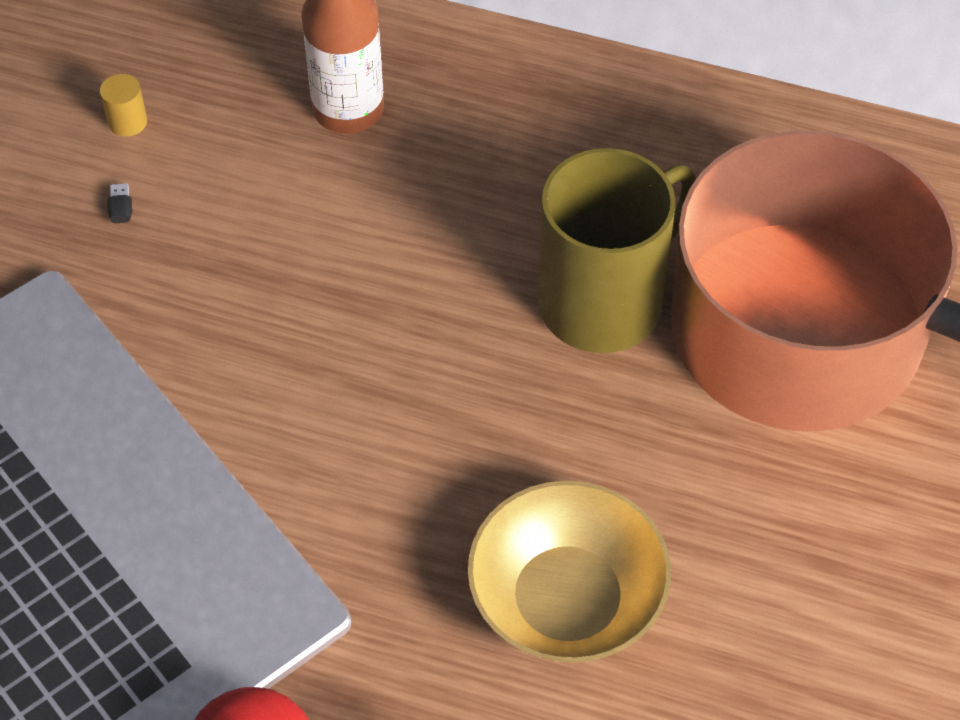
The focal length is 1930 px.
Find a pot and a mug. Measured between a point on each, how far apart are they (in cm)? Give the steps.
Pot: pixel (811, 279), depth ≈ 127.9 cm
Mug: pixel (607, 216), depth ≈ 126.0 cm
Difference across the image ≈ 14.2 cm
Depth difference = 127.9 - 126.0 = 1.9 cm
Distance = √(difference across the image² + depth difference²) = √(14.2² + 1.9²) = 14.3 cm
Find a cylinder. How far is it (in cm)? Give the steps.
Position in the image: (123, 105)
Edge pixels: (117, 75), (130, 135)
Apparent size = √((130 - 117)² + (135 - 75)²) = 61 px
True size ≈ 4.2 cm
Depth = focal length × true size / apparent size = 1930 × 4.2 / 61 = 132.9 cm
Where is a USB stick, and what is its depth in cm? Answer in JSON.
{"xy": [119, 204], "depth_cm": 130.8}
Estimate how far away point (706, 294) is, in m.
1.161
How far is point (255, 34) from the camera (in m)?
1.409
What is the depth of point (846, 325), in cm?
125.9
